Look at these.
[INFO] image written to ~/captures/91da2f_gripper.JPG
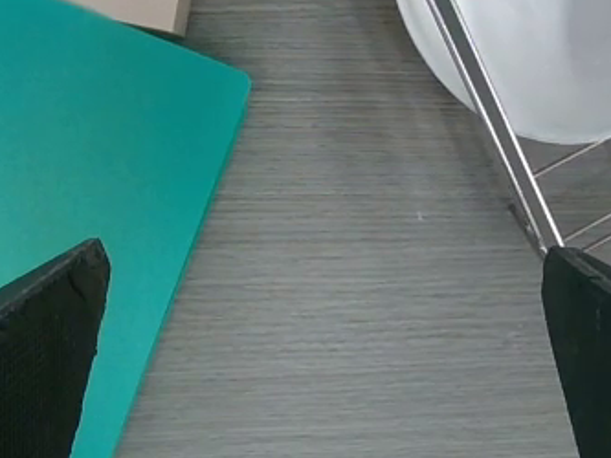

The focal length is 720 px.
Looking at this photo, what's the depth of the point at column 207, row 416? Around 321 mm.
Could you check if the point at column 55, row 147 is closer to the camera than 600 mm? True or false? True.
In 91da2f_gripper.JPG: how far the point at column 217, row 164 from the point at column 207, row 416 Around 112 mm.
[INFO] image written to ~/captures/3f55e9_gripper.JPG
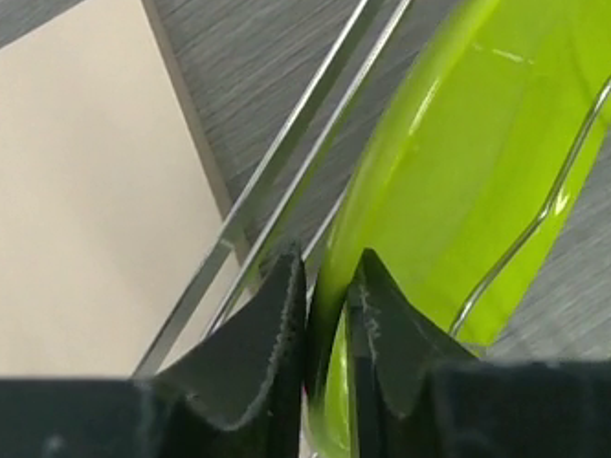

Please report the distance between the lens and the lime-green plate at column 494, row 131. Around 195 mm.
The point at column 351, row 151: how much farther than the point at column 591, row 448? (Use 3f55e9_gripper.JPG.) Around 247 mm.
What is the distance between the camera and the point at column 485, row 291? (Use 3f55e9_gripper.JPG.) Around 220 mm.
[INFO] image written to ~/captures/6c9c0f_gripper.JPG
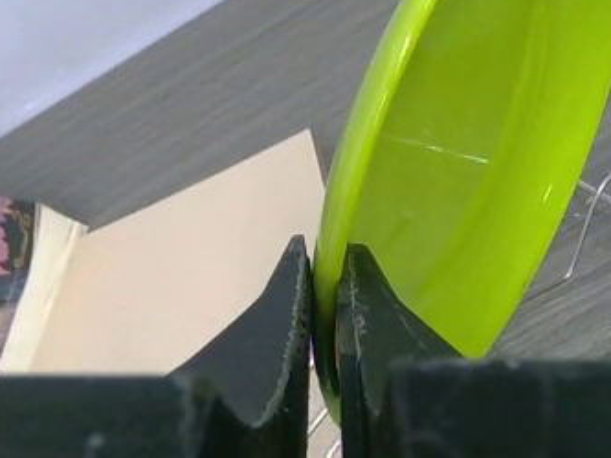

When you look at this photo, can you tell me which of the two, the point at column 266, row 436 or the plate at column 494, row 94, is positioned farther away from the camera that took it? The plate at column 494, row 94.
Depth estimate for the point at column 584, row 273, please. Around 344 mm.
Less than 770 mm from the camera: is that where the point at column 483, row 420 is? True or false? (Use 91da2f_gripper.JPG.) True.
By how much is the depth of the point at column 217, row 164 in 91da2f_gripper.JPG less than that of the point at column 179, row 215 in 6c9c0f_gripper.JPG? 150 mm.
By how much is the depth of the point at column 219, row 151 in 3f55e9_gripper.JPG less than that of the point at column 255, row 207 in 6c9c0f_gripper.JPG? 123 mm.
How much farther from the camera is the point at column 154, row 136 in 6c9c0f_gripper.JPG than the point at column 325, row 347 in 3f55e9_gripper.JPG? 357 mm.
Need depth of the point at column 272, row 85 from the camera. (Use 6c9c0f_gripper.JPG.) Around 459 mm.
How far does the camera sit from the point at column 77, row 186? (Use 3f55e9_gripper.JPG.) Around 291 mm.
